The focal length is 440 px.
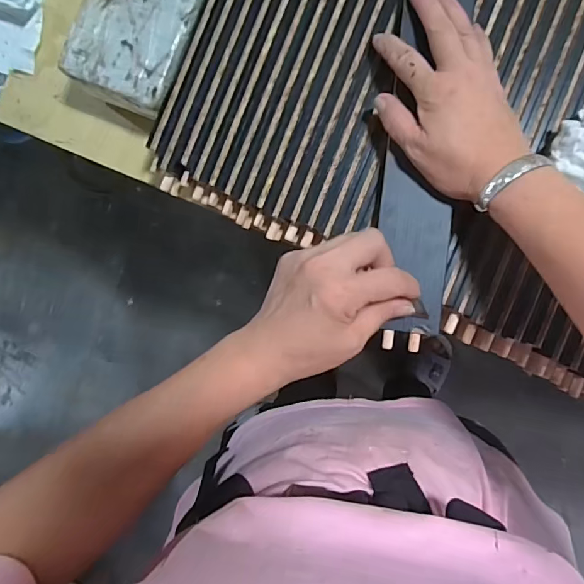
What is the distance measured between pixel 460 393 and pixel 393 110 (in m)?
1.00

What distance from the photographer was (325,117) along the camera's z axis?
0.36 meters

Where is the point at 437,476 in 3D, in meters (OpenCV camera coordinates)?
(0.107, 0.133, 0.328)

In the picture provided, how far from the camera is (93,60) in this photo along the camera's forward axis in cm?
38.1

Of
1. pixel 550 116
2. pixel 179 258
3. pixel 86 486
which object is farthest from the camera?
pixel 179 258

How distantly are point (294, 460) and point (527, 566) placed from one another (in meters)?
0.17

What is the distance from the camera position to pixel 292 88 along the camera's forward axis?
1.195 ft

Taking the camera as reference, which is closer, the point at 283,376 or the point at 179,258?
the point at 283,376

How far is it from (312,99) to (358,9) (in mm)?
86

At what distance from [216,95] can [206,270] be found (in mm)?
950

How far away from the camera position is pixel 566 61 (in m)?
0.33

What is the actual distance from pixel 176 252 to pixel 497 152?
3.686 ft

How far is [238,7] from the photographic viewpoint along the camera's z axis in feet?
1.21

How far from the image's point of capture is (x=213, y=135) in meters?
0.38

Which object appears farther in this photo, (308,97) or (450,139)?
(308,97)

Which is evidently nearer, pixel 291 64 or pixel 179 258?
pixel 291 64

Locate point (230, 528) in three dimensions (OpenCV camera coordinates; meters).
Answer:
(-0.035, 0.138, 0.275)

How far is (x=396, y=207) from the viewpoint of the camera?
1.110ft

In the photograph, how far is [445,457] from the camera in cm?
35.0

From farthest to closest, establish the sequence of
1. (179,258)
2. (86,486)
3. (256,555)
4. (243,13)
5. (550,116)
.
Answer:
(179,258)
(243,13)
(550,116)
(86,486)
(256,555)

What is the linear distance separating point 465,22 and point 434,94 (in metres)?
0.07

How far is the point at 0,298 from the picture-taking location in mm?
1479

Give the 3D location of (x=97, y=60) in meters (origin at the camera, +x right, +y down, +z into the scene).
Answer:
(-0.168, -0.203, 0.381)
